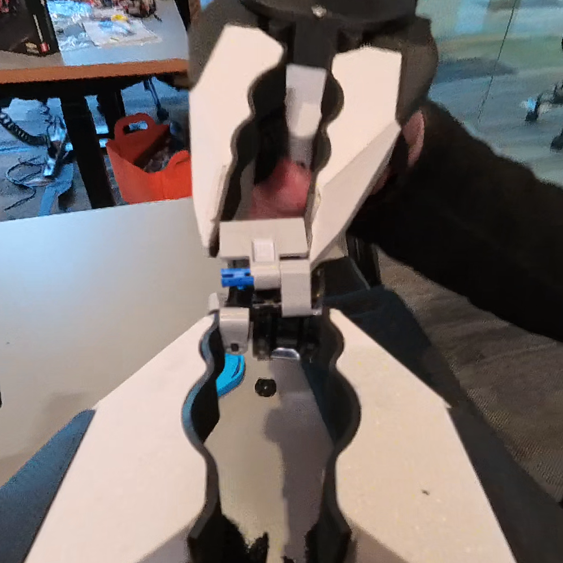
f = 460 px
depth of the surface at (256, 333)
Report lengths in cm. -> Approx. 14 cm
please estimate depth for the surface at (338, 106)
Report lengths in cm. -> Approx. 17 cm
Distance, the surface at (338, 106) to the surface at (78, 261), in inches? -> Approx. 14 in
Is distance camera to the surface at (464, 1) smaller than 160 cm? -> No
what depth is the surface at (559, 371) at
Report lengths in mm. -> Approx. 1339 mm
